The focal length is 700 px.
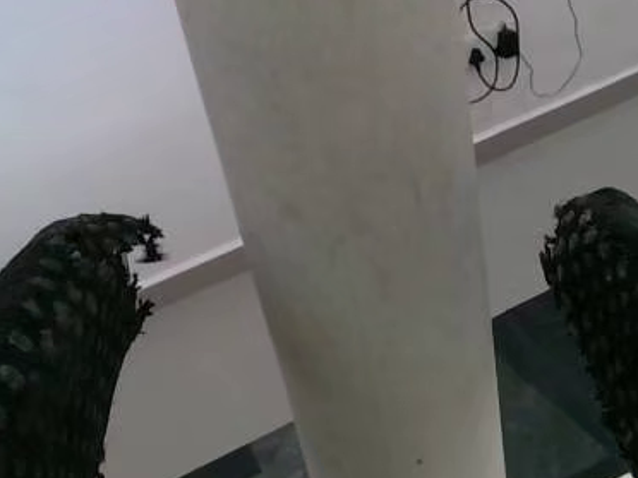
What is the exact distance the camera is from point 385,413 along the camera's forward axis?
0.286 feet

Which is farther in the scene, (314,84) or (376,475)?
(376,475)

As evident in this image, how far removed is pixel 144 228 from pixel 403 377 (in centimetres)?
4.2

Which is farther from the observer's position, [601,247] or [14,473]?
[601,247]

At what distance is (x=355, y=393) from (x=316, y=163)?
1.23 inches

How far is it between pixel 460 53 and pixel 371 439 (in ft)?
0.164

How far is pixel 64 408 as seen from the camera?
0.072m

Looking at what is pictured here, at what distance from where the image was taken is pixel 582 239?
0.302 ft

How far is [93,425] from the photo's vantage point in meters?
0.078

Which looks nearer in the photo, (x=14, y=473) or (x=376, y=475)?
(x=14, y=473)

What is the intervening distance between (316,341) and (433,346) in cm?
1.4

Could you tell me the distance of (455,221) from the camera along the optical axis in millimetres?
75

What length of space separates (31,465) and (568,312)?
7.0 cm

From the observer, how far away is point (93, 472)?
7.8 cm

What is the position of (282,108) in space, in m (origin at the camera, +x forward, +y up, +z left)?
(0.069, 0.013, 0.004)

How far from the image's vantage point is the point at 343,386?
0.284 feet

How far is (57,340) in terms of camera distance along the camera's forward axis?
0.074 metres

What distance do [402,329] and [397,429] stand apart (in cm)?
1.6

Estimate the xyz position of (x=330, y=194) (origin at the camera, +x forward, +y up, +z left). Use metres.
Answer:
(0.072, 0.005, -0.001)

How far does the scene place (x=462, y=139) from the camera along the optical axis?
7.3 cm

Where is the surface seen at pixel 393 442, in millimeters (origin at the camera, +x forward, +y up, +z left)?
(90, -26, -9)
